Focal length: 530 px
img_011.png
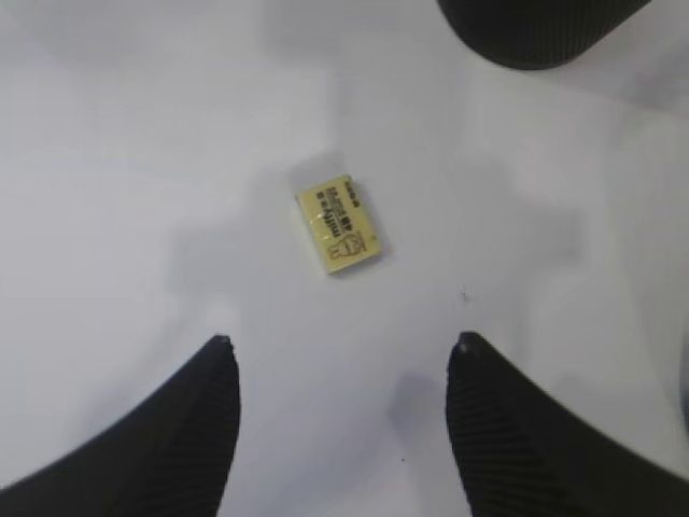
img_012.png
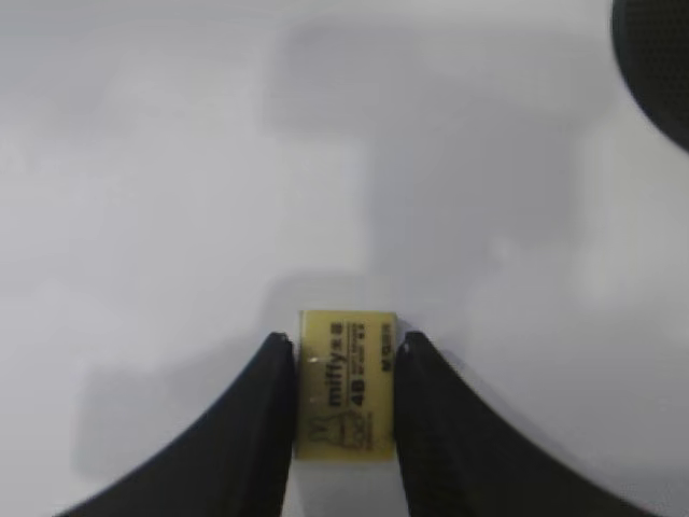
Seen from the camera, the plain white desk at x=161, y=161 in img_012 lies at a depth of 13.0 cm.
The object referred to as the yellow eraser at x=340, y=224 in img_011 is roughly 3.3 cm long.
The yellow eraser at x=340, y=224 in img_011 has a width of 2.3 cm.
